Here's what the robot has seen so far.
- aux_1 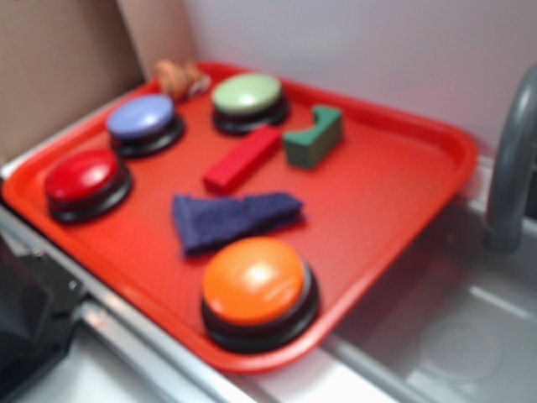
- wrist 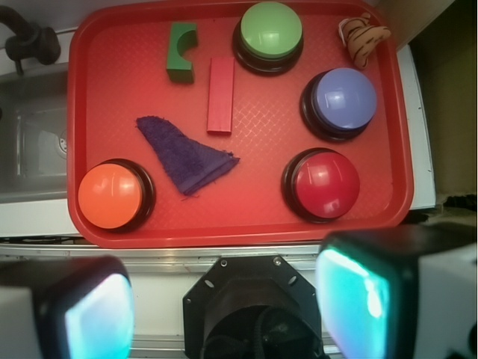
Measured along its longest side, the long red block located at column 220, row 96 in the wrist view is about 9.2 cm.
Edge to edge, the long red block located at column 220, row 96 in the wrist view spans 2.7 cm.
